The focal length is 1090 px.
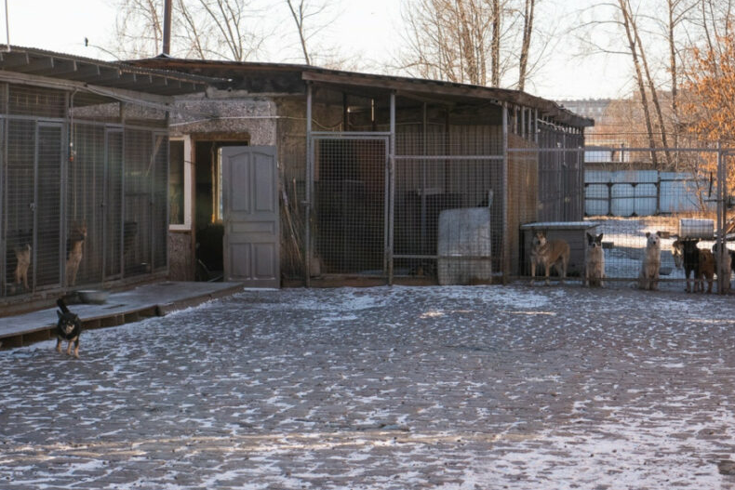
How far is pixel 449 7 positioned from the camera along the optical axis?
42156 millimetres

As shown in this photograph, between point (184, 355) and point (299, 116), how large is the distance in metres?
9.16

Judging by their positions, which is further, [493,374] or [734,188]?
[734,188]

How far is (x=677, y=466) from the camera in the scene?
23.1ft

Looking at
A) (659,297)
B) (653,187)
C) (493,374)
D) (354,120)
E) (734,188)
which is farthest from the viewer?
(653,187)

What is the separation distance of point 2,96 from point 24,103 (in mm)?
544

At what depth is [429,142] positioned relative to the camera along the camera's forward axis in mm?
24284

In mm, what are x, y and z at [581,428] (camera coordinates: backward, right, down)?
(-8234, 1604, 1371)

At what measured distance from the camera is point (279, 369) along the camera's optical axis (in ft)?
36.0

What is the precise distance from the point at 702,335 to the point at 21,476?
9.27m

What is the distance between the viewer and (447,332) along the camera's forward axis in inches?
545

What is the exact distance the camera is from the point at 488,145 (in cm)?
2427

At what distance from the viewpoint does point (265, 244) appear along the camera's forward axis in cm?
1974

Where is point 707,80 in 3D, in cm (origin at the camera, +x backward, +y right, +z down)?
(-3459, 1069, -518)

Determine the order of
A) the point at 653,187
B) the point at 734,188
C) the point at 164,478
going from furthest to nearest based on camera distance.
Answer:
the point at 653,187 → the point at 734,188 → the point at 164,478

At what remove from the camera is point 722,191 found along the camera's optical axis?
18.3m

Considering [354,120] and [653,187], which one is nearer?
[354,120]

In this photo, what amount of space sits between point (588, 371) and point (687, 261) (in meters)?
8.67

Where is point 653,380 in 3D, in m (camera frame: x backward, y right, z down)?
(-10.35, 2.68, 1.27)

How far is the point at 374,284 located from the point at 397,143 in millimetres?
5029

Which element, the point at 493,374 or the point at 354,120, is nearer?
the point at 493,374

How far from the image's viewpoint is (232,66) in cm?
1979

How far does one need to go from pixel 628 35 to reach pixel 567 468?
143 feet
